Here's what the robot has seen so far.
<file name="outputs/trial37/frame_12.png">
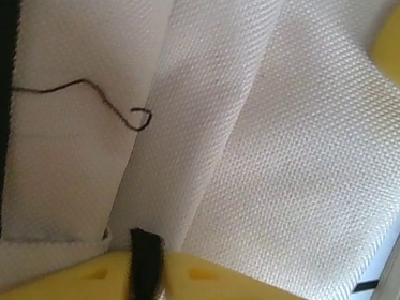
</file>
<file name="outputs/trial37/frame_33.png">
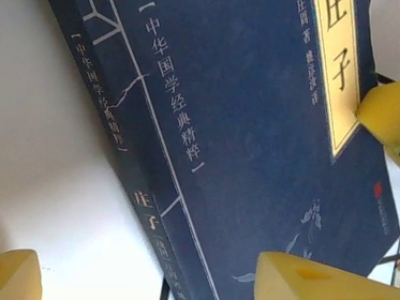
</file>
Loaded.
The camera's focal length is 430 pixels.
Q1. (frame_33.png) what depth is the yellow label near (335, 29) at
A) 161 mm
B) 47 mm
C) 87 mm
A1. A

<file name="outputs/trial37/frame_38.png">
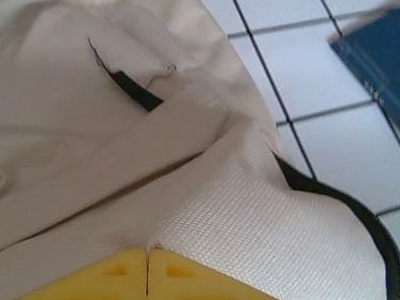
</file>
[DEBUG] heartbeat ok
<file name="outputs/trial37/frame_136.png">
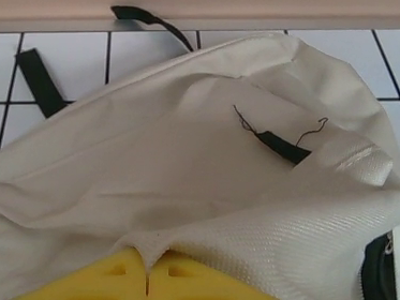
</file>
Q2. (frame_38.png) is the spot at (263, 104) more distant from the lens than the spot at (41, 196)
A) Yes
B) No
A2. A

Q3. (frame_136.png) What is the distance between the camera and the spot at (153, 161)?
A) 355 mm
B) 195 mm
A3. A

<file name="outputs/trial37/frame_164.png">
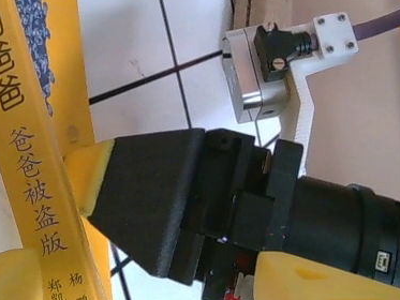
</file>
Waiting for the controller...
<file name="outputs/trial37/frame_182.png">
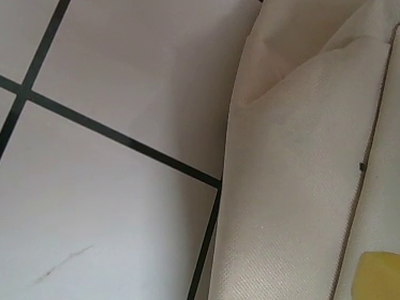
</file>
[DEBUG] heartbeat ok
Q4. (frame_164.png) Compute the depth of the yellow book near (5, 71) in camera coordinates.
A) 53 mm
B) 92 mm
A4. B

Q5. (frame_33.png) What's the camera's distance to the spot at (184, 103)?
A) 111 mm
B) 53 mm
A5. A

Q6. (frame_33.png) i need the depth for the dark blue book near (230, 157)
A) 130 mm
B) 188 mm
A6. A

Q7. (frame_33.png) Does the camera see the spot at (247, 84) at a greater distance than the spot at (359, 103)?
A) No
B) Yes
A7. A

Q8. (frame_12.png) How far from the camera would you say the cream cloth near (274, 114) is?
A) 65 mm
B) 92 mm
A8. B

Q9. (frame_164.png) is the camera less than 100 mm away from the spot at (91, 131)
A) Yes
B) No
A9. B

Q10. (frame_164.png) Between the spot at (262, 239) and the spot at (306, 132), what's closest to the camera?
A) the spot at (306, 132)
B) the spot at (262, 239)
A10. B

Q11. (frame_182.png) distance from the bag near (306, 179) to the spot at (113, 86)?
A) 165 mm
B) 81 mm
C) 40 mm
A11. B

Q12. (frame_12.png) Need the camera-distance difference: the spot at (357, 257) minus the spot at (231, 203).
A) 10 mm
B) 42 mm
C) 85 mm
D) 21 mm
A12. D

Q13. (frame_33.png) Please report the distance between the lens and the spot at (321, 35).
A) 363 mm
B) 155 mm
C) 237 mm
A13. B

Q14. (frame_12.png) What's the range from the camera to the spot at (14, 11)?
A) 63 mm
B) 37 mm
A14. A

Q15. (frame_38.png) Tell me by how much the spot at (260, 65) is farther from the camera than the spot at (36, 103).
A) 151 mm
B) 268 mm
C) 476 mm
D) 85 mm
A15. D

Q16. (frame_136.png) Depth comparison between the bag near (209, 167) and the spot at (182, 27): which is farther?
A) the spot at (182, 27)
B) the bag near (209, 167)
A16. A

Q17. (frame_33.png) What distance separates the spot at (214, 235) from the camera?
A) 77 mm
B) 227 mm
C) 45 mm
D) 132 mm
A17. D

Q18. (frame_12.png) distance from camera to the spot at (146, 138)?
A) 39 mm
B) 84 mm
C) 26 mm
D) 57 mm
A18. B

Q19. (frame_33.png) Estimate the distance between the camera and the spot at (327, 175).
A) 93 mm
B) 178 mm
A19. B

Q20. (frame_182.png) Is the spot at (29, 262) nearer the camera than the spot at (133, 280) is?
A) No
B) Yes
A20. B

